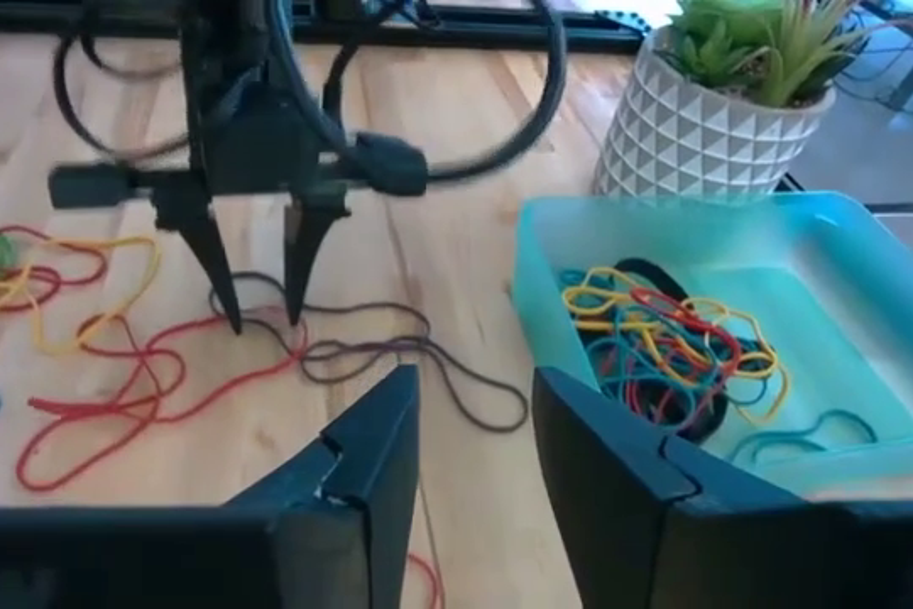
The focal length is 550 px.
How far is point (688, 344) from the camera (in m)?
0.32
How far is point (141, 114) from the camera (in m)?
0.47
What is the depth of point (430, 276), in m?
0.38
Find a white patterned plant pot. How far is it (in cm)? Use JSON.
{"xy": [697, 142], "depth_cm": 35.9}
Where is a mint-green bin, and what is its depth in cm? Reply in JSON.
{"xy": [795, 256], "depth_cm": 42.5}
